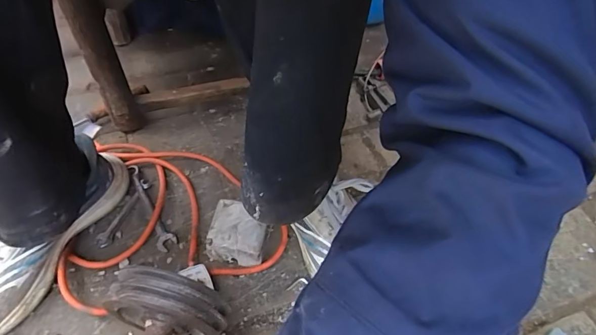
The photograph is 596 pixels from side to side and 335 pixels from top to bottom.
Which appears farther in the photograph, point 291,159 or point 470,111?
point 291,159

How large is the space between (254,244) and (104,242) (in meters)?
0.208

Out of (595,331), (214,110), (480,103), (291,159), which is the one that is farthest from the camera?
(214,110)

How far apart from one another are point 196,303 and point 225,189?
0.849 ft

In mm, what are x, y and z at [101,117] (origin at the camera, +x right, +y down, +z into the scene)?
(-332, -84, 638)

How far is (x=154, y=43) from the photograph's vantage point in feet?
2.677

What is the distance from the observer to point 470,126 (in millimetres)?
143

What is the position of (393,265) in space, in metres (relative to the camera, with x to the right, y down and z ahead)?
(0.034, 0.035, 0.134)

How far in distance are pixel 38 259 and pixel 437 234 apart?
0.479 m

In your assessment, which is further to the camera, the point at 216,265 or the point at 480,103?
the point at 216,265

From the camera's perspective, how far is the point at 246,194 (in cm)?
35.6

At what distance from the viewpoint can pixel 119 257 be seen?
489 mm

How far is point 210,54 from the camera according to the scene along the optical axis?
80.1 centimetres

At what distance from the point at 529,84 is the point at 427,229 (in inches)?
2.54

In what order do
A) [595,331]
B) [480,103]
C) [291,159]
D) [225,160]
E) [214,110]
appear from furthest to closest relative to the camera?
1. [214,110]
2. [225,160]
3. [595,331]
4. [291,159]
5. [480,103]

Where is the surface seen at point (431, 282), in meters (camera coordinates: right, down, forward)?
(0.045, 0.039, 0.128)

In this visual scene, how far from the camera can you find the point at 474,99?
0.455 ft

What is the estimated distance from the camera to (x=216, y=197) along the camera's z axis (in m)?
0.569

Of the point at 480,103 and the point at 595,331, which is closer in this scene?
the point at 480,103

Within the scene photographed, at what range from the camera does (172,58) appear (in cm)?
78.2

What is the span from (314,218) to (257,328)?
0.148 metres

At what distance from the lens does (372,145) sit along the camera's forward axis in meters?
0.643

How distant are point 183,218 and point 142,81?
0.363 metres
